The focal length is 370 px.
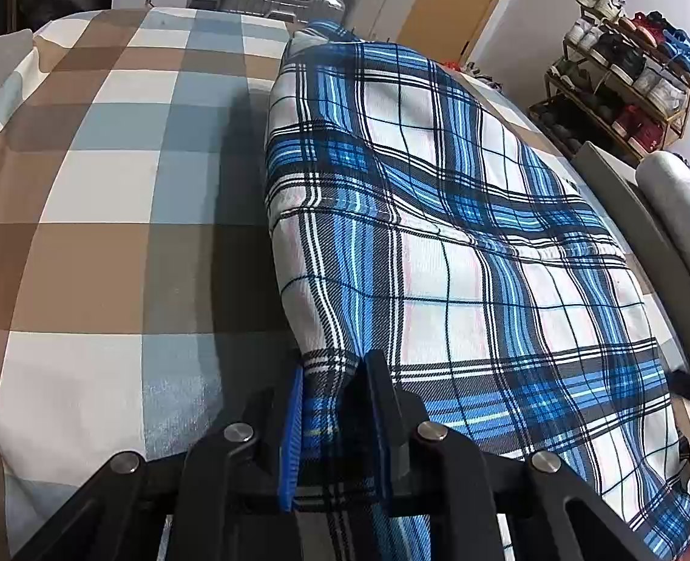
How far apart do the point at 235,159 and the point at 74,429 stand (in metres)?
0.168

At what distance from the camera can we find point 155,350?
0.425ft

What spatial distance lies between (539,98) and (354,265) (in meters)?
1.977

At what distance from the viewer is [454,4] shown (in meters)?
1.607

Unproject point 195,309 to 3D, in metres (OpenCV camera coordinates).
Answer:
(-0.062, 0.012, 0.146)

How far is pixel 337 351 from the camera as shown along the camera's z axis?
10.9 cm

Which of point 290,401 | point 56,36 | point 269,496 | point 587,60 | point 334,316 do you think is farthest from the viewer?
point 587,60

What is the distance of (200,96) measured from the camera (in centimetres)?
22.8

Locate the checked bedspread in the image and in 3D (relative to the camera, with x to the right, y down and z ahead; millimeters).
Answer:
(91, 170), at (-132, -56, 156)

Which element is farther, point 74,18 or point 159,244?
point 74,18

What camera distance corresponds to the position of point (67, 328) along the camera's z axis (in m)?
0.115

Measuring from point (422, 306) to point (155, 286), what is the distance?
0.111 metres

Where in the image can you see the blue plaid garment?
(456, 219)

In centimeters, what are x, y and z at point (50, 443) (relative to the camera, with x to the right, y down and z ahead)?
(-10.1, 5.8, 9.0)

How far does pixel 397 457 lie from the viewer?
0.072 metres

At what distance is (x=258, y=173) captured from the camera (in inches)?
8.16

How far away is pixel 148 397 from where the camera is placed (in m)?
0.118

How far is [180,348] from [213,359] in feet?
0.045

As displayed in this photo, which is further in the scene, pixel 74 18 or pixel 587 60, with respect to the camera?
pixel 587 60
